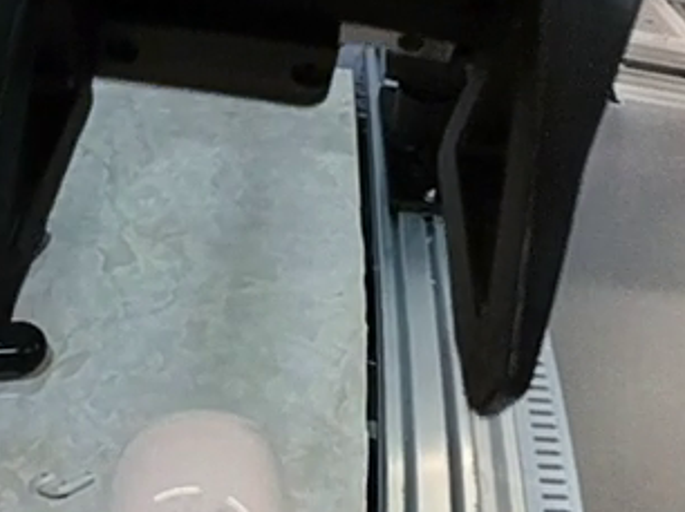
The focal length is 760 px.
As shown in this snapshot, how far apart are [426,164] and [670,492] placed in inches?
13.84

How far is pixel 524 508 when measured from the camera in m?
0.451

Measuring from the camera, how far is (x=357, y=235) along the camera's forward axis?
2.040 feet

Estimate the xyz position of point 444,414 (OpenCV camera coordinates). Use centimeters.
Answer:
(6.9, 10.5, 49.9)

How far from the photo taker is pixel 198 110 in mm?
736

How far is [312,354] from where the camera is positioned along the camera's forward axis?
0.524m

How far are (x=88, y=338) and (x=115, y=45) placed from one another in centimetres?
39.5

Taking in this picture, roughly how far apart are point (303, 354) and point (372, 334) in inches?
2.39

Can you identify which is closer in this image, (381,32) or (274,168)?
(381,32)

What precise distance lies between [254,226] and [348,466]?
0.760 ft

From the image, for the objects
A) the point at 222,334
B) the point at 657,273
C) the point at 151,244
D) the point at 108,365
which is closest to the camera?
the point at 108,365

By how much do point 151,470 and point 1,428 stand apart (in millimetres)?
423

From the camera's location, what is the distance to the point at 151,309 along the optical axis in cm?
53.4

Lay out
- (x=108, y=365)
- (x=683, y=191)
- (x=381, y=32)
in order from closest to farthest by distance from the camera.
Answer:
(x=381, y=32)
(x=108, y=365)
(x=683, y=191)

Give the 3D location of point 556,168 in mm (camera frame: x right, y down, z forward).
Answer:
(31, -12, 106)

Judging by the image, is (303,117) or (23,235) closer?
(23,235)

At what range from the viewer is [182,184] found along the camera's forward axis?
64.6 cm

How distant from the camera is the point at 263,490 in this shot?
76mm

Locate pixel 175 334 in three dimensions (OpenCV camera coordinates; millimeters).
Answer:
(-116, 55, 522)

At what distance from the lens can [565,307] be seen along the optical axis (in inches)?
23.18

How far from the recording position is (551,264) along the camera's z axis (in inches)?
4.21

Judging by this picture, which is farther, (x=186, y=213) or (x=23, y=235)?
(x=186, y=213)

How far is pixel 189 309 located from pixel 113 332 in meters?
0.058
